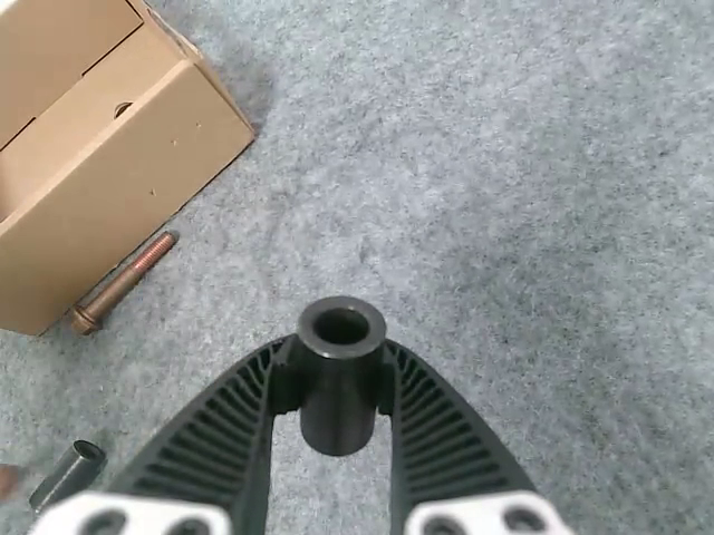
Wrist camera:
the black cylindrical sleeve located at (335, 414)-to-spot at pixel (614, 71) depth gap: 135 millimeters
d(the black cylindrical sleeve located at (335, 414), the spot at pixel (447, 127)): 197 millimeters
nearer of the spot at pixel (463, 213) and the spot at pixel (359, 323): the spot at pixel (359, 323)
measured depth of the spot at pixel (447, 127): 274 millimeters
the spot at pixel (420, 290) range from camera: 243 millimeters
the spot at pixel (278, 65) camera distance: 336 millimeters
